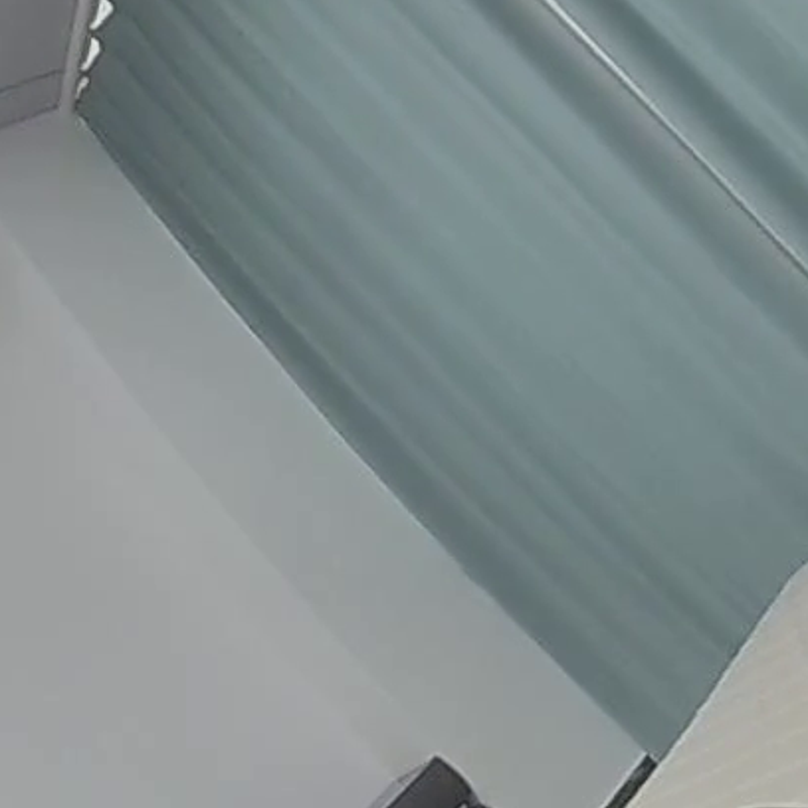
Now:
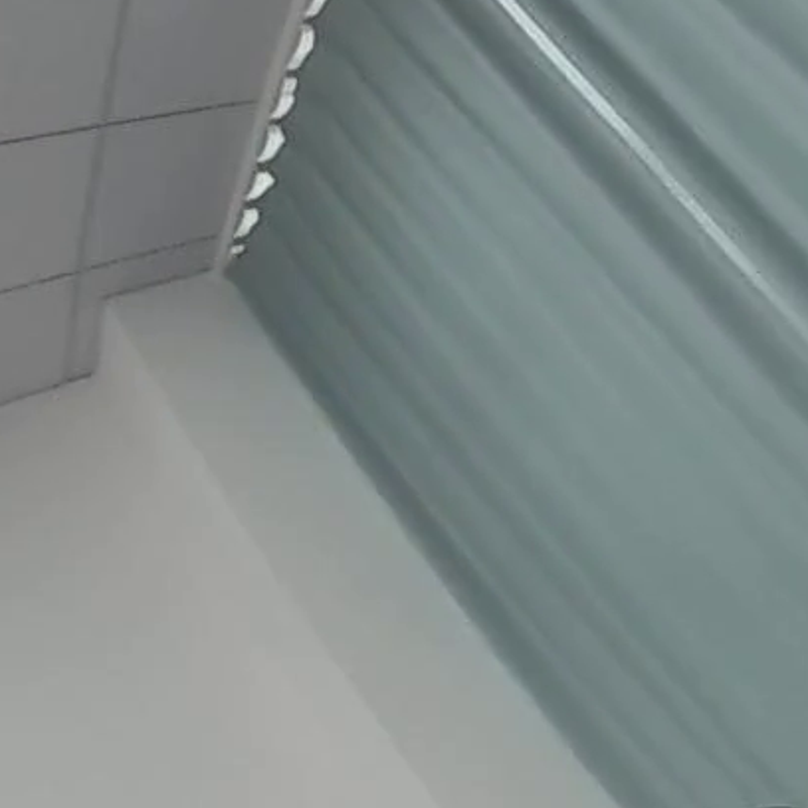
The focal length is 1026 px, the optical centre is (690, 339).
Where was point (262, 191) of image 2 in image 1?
[104, 18]
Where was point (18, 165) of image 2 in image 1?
out of view
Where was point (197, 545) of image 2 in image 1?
[68, 392]
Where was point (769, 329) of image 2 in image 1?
[628, 116]
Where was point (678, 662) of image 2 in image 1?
[559, 466]
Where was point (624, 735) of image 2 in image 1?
[513, 545]
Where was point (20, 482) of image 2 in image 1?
out of view
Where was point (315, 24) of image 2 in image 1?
out of view
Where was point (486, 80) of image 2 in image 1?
out of view
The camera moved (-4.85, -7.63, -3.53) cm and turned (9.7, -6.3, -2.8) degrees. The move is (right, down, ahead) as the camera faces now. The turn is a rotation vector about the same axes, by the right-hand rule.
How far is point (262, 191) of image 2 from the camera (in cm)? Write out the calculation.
In image 1: (104, 18)
Lens distortion: too large to triangulate
Depth: about 319.0 cm
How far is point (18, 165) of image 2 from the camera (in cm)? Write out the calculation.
In image 1: out of view, so can't triangulate
Depth: about 243.0 cm
